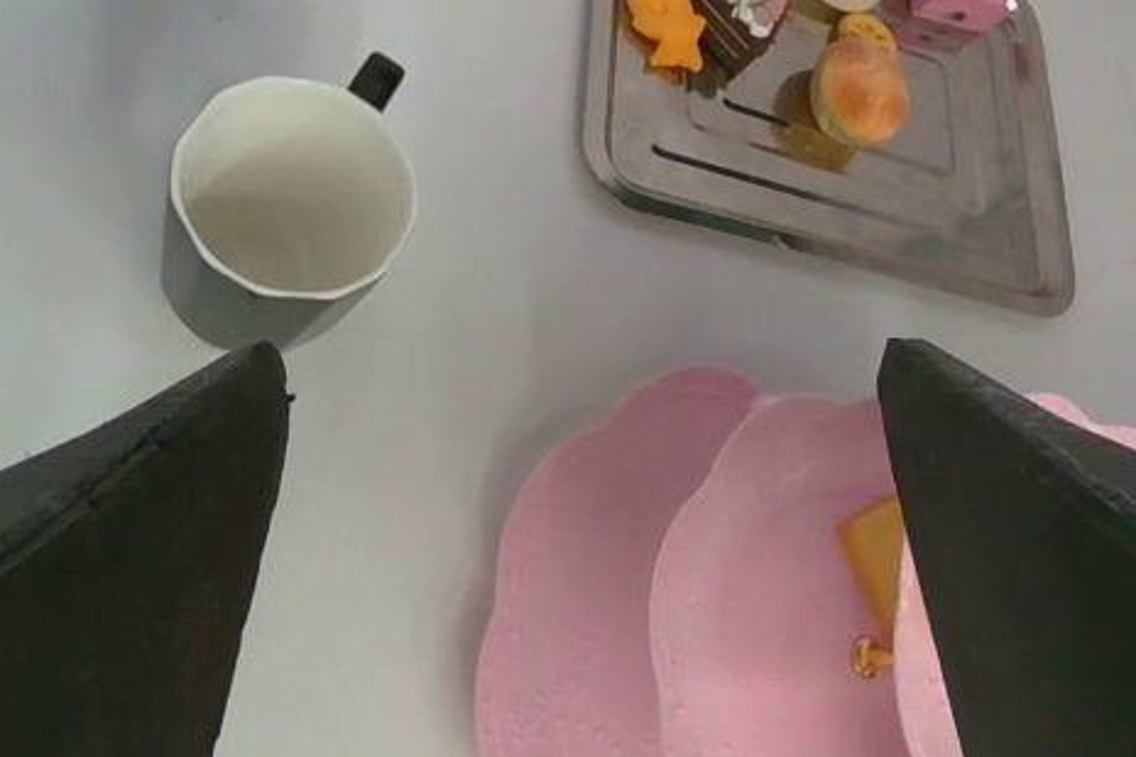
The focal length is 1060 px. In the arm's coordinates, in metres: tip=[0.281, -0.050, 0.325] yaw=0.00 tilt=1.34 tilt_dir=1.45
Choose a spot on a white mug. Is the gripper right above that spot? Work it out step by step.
White mug: pixel (290, 214)
Going straight down, the gripper lands at: (245, 589)
Gap right in the picture ≈ -0.005 m, ignoring height (the point only appears right of the landing spot because of the viewpoint)
Gap up in the picture ≈ 0.147 m
Picture right, in the arm's axes = (cos(yaw), sin(yaw)) = (cos(0.00), sin(0.00)) = (1.000, 0.000)
Picture up, in the arm's axes = (-sin(yaw), cos(yaw)) = (0.000, 1.000)
Move = gap right * picture right + gap up * picture up = -0.005 * (1.000, 0.000) + 0.147 * (0.000, 1.000) = (-0.005, 0.147) m
New position = tip + move = (0.281, -0.050) + (-0.005, 0.147) = (0.276, 0.097) m
Distance to move = sqrt((-0.005)^2 + 0.147^2) = 0.147 m
Lined up (within 0.02 m)? 0.147 >= 0.02, so no
